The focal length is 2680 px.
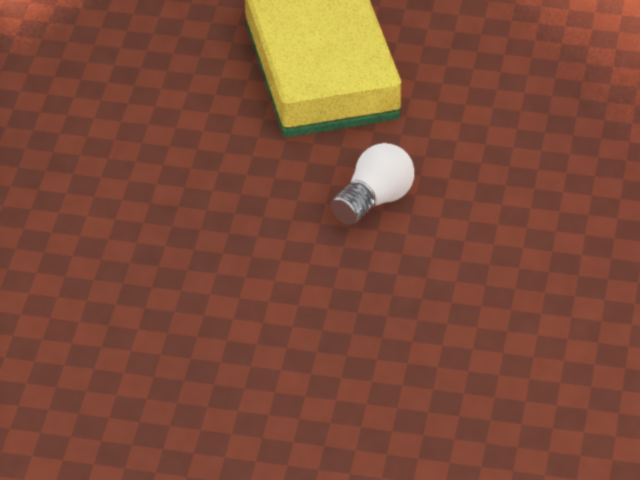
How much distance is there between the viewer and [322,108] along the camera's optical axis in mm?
1402

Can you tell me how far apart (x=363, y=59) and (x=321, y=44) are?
0.026m

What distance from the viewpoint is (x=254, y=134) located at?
1.414m

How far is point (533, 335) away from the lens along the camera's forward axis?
1305 millimetres

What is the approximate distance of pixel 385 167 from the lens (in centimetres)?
135.4

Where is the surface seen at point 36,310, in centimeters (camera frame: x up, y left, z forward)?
(-3.5, 14.0, 132.2)

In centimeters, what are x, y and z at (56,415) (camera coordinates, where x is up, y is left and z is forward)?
(-8.3, 12.5, 127.1)

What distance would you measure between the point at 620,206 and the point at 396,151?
0.119m

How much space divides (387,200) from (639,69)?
17.8cm

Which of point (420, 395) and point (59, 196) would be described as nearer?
point (420, 395)

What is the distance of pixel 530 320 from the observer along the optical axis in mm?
1313

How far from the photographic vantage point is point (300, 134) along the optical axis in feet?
4.630

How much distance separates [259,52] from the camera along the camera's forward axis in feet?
4.741

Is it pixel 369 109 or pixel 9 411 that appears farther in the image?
pixel 369 109

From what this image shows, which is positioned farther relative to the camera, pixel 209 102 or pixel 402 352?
pixel 209 102

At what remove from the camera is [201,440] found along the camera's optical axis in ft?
4.130

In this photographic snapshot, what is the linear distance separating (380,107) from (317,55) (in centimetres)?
4.4

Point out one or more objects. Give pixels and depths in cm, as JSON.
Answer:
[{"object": "sponge", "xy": [323, 64], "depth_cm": 141.3}]
